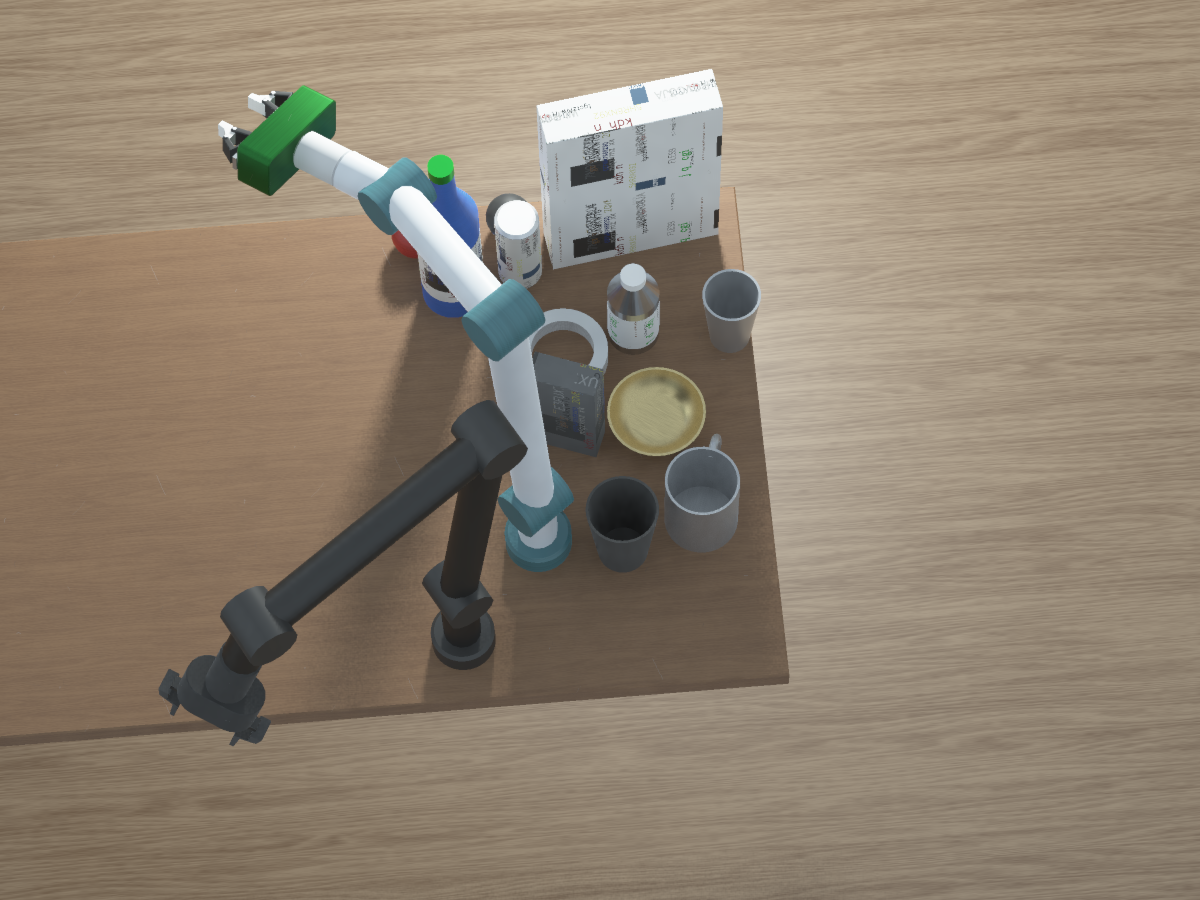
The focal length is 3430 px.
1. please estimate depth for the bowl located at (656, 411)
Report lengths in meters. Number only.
4.09
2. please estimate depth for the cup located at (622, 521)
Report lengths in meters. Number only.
4.02
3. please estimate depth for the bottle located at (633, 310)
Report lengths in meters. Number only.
4.03
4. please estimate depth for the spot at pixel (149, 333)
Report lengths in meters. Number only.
4.15
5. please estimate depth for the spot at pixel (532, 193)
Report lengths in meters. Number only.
5.03
